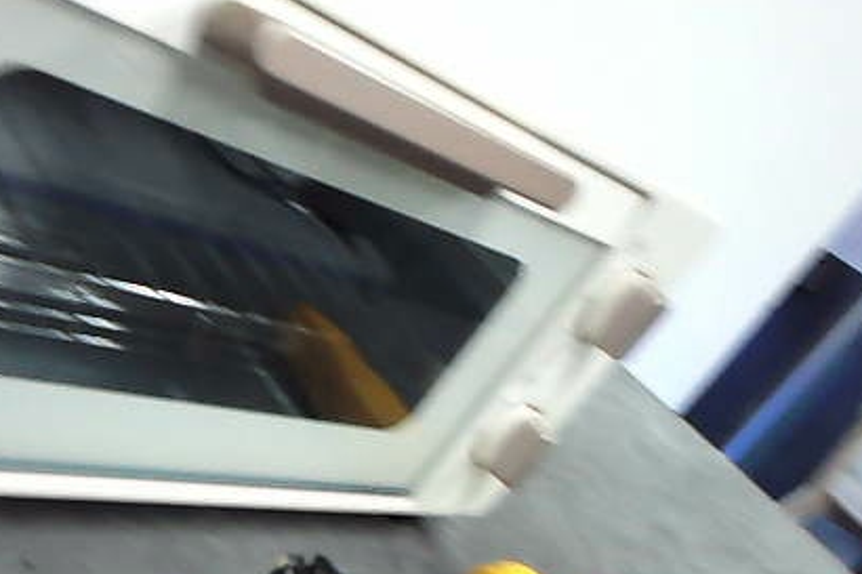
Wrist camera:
Width of the beige handle at pixel <303, 74> please. Tell me briefly.
About 15 millimetres.
Compute the depth of the beige handle at pixel <303, 74> in camera coordinates. Tell me briefly.
Roughly 216 millimetres from the viewpoint.
